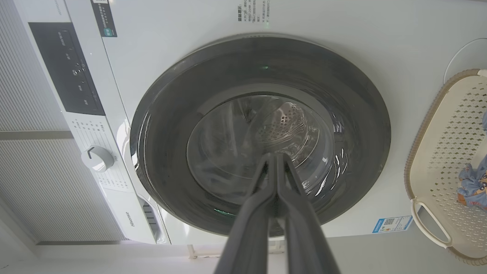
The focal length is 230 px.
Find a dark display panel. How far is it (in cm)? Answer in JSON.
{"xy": [65, 67], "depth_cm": 35.6}
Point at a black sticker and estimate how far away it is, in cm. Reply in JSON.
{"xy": [102, 10], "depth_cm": 31.1}
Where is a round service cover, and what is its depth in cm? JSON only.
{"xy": [471, 61], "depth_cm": 39.5}
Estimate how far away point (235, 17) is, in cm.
33.4
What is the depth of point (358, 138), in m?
0.416
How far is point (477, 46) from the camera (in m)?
0.381
